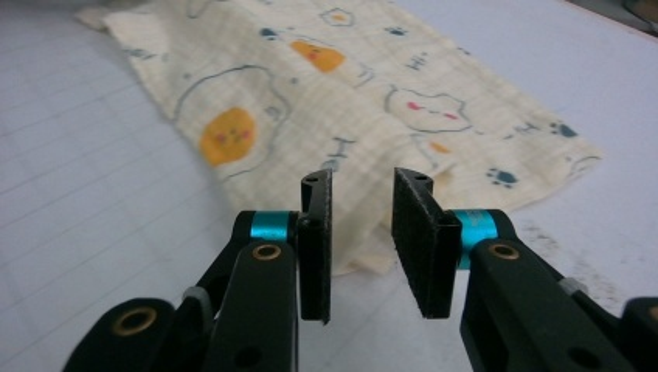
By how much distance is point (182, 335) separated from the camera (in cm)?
5.7

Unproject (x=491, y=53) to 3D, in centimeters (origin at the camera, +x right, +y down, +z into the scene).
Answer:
(13.2, -10.8, 27.0)

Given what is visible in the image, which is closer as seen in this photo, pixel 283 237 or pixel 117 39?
pixel 283 237

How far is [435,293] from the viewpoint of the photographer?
0.261 ft

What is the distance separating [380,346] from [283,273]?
0.087 meters

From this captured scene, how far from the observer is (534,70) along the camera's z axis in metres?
0.261

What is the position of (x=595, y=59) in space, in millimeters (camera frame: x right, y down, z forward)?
(224, -107, 280)

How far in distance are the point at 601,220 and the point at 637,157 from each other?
7.1 cm

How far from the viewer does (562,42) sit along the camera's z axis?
0.962ft

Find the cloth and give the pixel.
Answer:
(311,86)

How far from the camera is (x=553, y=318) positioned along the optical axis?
0.052m

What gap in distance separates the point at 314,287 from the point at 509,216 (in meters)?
0.138

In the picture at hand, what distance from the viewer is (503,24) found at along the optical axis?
30.2 cm

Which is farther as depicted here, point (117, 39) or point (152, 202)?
point (117, 39)

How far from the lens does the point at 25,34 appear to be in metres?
0.228

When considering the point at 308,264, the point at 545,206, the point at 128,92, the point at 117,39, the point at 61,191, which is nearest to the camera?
the point at 308,264

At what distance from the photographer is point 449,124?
0.697ft

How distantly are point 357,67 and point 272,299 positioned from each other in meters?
0.208
